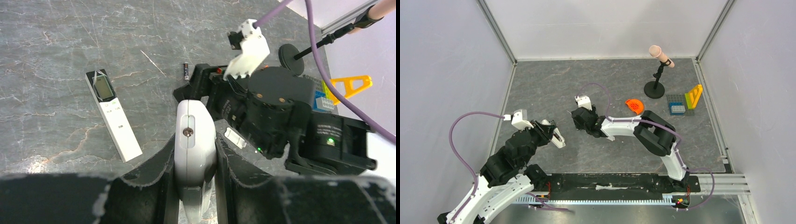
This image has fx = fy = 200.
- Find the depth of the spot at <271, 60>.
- 61.3 cm
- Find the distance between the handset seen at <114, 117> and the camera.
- 31.1 cm
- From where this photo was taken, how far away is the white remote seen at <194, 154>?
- 9.6 cm
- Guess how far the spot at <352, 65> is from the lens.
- 79.2 cm
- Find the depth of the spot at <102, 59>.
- 34.8 cm
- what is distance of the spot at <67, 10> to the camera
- 33.8 cm
